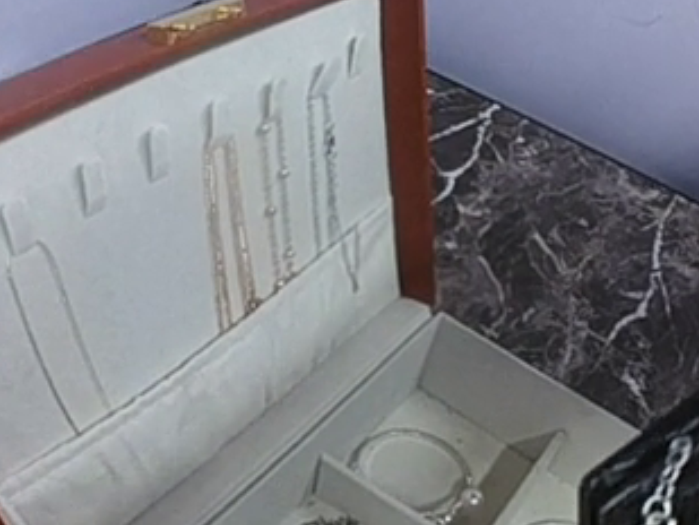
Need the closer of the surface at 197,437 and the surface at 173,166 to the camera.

The surface at 173,166.

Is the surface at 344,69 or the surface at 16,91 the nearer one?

The surface at 16,91.

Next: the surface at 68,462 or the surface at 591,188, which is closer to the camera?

The surface at 68,462.

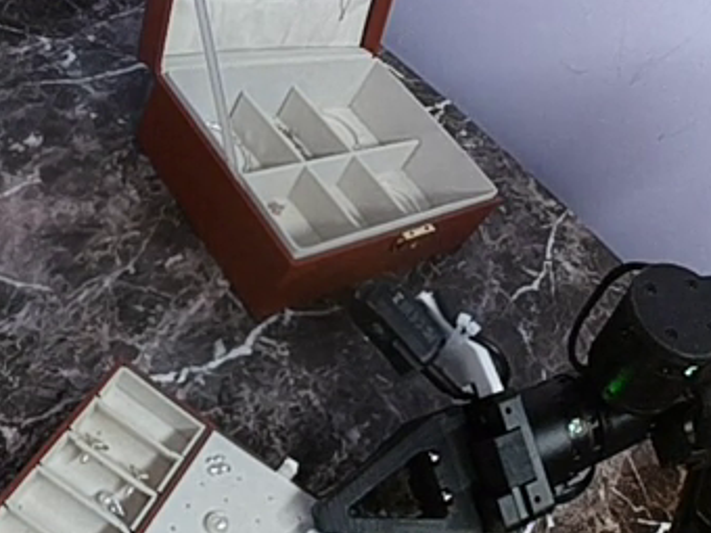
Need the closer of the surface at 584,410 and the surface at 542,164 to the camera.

The surface at 584,410.

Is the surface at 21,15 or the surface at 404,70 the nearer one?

The surface at 21,15.

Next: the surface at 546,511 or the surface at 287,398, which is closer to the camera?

The surface at 546,511.

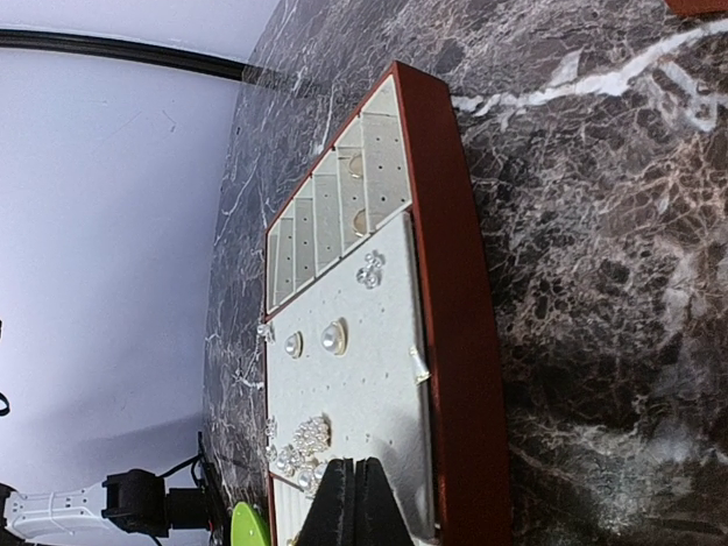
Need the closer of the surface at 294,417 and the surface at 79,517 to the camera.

The surface at 294,417.

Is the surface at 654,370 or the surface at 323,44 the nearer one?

The surface at 654,370.

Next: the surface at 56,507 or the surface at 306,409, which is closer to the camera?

The surface at 306,409.

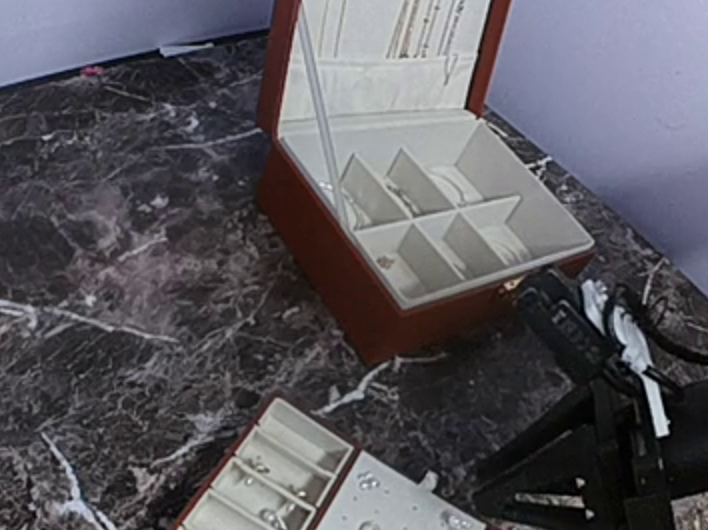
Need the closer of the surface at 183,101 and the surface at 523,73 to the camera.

The surface at 183,101.

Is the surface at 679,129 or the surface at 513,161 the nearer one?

The surface at 513,161.

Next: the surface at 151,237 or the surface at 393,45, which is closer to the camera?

The surface at 151,237.

